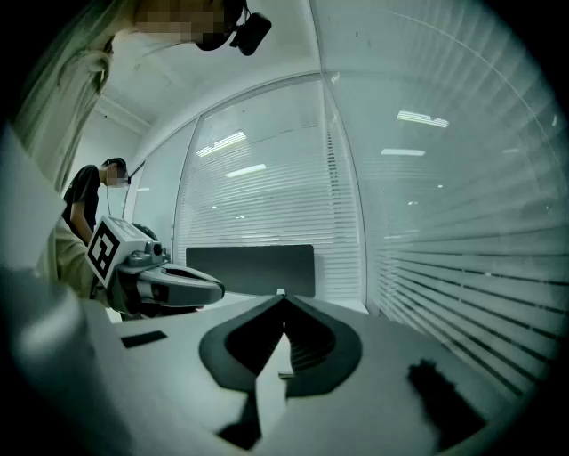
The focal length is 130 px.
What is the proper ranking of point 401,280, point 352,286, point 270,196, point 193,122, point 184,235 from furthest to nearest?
point 193,122
point 184,235
point 270,196
point 352,286
point 401,280

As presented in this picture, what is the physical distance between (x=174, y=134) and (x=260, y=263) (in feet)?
5.39

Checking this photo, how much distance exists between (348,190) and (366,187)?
9.1 centimetres

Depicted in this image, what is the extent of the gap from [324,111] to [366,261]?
913mm

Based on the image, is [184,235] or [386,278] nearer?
[386,278]

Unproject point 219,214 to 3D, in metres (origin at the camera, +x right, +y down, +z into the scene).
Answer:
(-0.407, -0.071, 0.779)

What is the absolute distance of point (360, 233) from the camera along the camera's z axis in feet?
1.87

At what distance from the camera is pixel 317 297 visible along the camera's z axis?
593 mm

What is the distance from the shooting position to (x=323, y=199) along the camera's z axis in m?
0.64

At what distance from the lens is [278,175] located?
71.1cm

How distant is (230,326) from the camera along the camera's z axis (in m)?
0.06

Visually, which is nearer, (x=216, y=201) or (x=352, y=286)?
(x=352, y=286)

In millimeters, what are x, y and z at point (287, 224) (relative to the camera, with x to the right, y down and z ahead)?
(12, -4, 670)

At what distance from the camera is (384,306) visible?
0.38 meters

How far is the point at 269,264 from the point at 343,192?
499 mm

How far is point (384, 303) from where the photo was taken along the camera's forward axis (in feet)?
1.27

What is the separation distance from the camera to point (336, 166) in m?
0.64

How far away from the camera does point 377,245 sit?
1.591 feet

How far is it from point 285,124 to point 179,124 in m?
1.29

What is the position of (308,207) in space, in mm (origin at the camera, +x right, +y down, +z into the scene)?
(114, -88, 655)

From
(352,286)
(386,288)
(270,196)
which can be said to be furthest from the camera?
(270,196)

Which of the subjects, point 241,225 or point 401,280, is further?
point 241,225

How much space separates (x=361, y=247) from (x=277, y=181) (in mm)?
536
